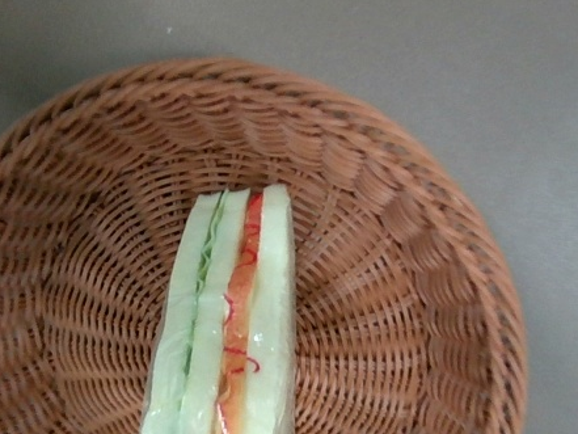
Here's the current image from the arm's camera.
Query: Hey, which is nearer the camera, point (540, 319) or point (484, 388)?
Result: Point (484, 388)
Query: Determine the distance from point (54, 25) to point (540, 319).
Result: Approximately 30cm
Query: Give me the range from the camera to point (222, 19).
Result: Approximately 27cm
Query: How far are point (484, 388) and point (80, 62) from each other?
Result: Approximately 26cm
Query: Camera-to-point (80, 62) range?
Result: Approximately 28cm
Query: please estimate depth for point (54, 25)
Result: Approximately 28cm
Query: What's the depth of point (395, 36) in this frame?
Result: Approximately 26cm
Query: Point (222, 19) to point (395, 36), how far?
Result: Approximately 9cm
